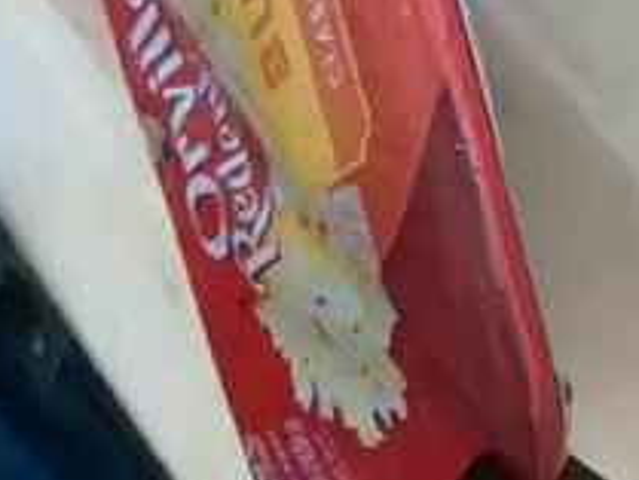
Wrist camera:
Please compare pixel (398, 32) and pixel (50, 126) and say which is nearer to the camera.

Pixel (398, 32) is closer to the camera.

Depth estimate for pixel (469, 319), please.

About 10 cm.

How far is it from pixel (71, 288) over to pixel (392, 129)?

Straight line: 16 cm.

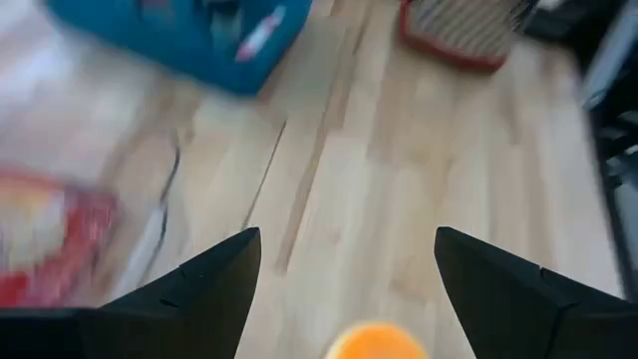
Please compare pixel (152, 337) and pixel (315, 333) and say which is nearer to the camera.

Pixel (152, 337) is closer to the camera.

Depth estimate for pixel (544, 215), please.

About 33 cm.

How far is it from pixel (530, 331) over to pixel (544, 215)?

Straight line: 33 cm.

